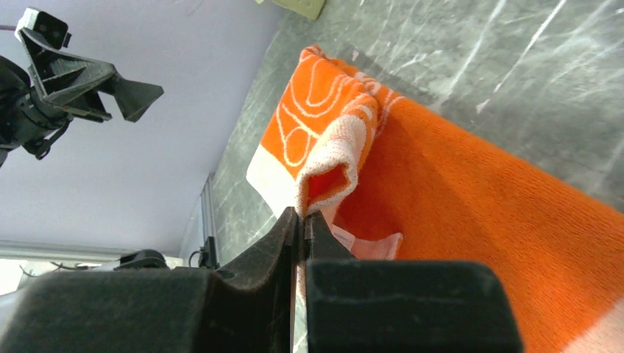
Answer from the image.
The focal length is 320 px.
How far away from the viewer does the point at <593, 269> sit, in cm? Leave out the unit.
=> 13.7
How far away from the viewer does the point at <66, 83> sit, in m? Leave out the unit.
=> 0.381
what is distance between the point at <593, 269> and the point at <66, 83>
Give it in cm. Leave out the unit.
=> 51.1
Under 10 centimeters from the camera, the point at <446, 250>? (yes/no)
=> no
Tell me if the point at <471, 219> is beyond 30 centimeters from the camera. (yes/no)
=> no
